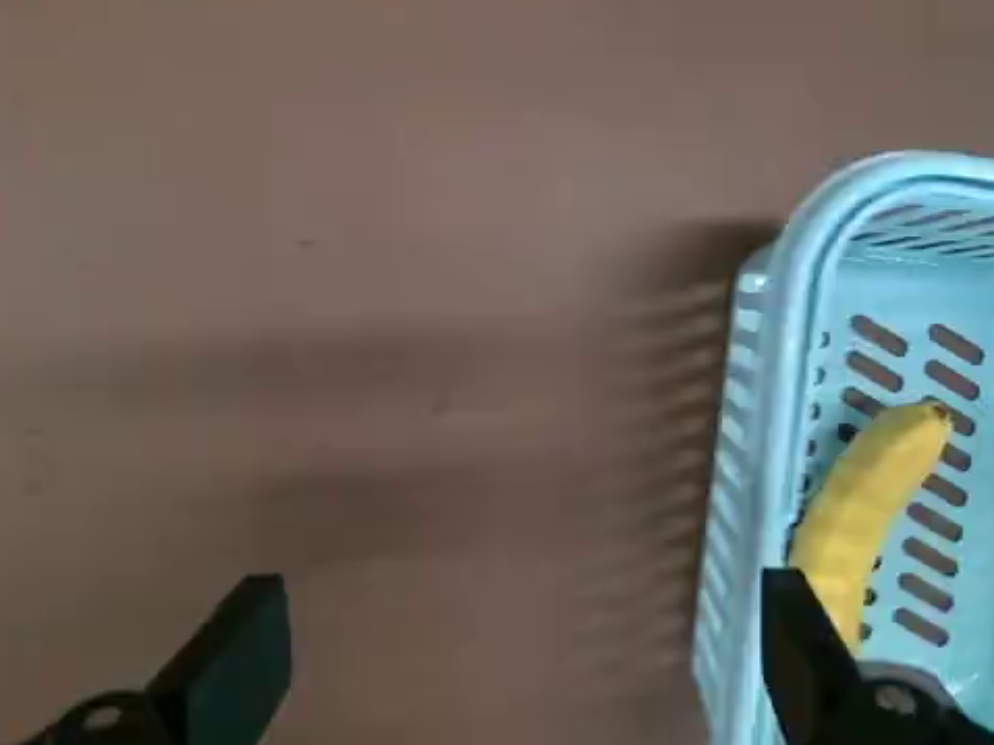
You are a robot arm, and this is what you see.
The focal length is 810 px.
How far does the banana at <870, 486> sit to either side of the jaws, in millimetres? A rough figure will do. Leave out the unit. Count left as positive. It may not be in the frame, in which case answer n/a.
-139
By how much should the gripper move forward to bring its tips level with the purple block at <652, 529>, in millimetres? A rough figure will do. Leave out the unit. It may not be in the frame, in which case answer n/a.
n/a
